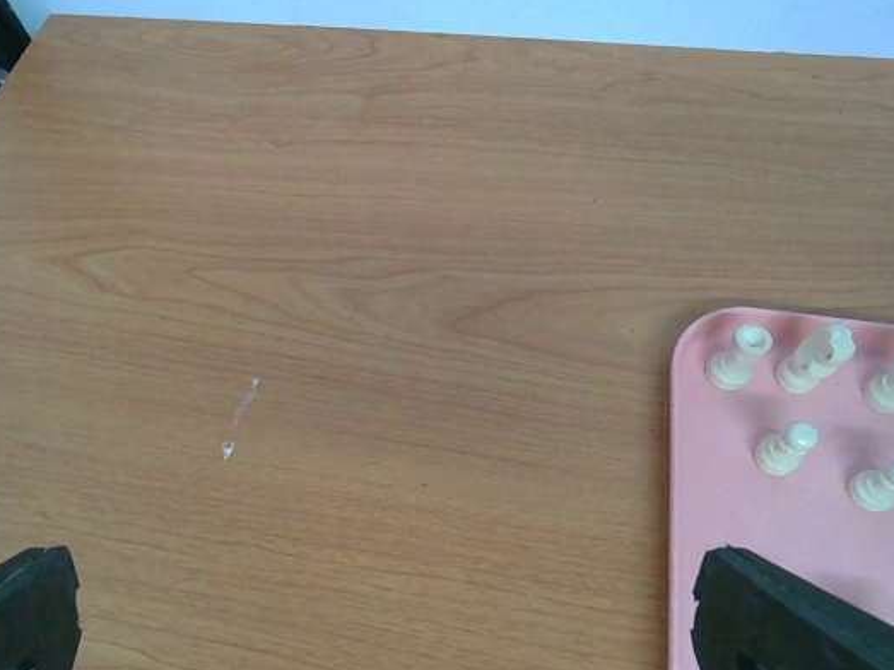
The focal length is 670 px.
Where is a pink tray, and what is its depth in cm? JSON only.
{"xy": [872, 559], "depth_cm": 24.6}
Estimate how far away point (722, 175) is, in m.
0.34
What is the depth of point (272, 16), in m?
0.43
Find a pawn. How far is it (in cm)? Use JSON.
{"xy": [782, 450], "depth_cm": 25.5}
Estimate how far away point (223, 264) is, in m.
0.34
